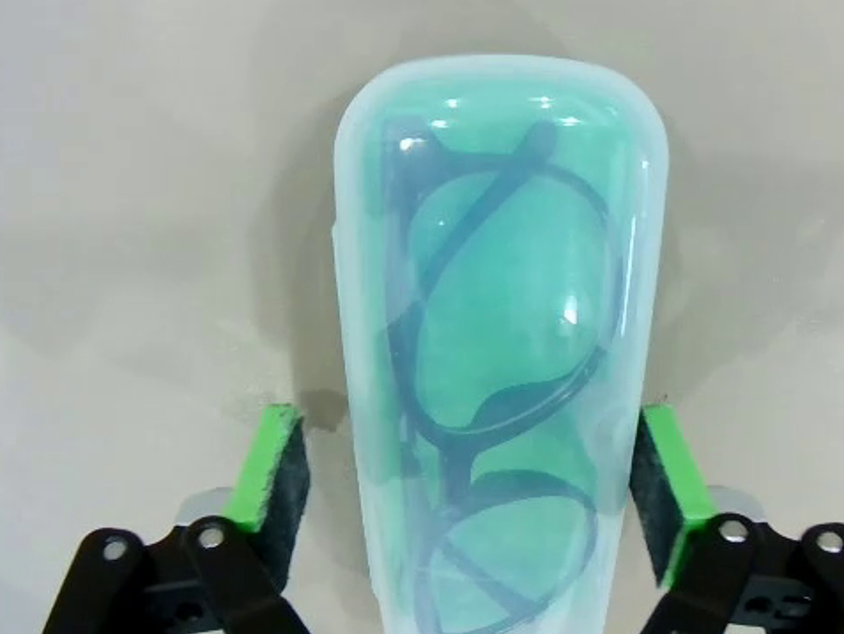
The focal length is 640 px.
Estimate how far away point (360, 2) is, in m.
0.122
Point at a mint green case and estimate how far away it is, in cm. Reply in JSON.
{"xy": [498, 362], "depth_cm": 12.9}
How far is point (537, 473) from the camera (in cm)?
13.7
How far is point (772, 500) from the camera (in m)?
0.180
